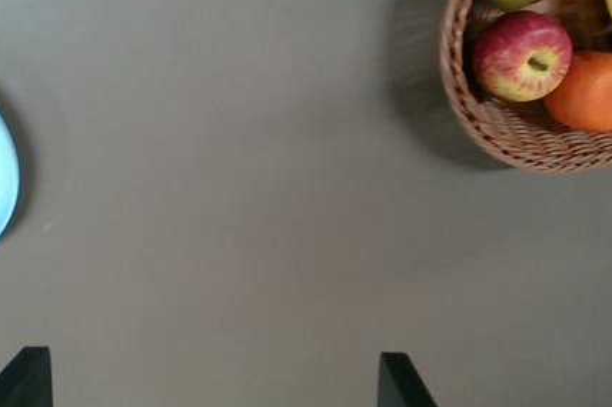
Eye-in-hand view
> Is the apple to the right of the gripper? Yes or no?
Yes
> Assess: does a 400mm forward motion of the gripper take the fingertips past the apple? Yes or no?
Yes
